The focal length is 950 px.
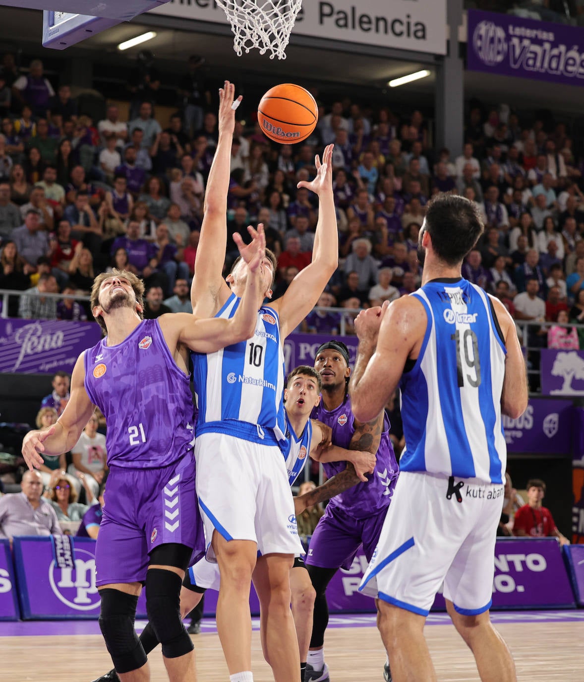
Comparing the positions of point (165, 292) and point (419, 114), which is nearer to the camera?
point (165, 292)

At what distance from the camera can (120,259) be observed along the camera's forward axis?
547 inches

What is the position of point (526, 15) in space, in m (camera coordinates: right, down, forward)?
(5.26, -7.28, 21.22)

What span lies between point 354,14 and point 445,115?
119 inches

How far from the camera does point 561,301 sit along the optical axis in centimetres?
1817

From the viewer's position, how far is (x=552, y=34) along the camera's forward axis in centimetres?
2078

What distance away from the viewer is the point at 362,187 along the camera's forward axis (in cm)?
1858

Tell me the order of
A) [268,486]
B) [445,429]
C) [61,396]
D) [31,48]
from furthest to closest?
[31,48], [61,396], [268,486], [445,429]

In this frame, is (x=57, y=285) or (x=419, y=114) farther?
(x=419, y=114)

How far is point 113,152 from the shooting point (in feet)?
54.4

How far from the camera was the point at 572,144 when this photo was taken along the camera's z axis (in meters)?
24.8

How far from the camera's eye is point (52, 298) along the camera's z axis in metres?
13.4

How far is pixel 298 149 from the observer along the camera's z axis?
19531mm

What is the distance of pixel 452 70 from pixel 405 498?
1741cm

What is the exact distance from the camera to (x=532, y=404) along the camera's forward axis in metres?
15.9

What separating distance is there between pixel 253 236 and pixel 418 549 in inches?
71.5

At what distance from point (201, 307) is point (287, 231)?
11.9 meters

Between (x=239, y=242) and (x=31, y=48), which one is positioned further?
(x=31, y=48)

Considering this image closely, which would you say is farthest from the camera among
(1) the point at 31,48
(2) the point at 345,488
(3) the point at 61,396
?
(1) the point at 31,48

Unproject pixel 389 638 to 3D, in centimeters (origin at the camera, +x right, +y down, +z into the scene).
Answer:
(42, 126, 402)

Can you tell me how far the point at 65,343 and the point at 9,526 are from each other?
3.27 meters

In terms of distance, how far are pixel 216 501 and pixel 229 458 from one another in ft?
0.75

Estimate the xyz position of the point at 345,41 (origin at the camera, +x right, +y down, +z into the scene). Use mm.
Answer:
(1058, -5938, 18797)
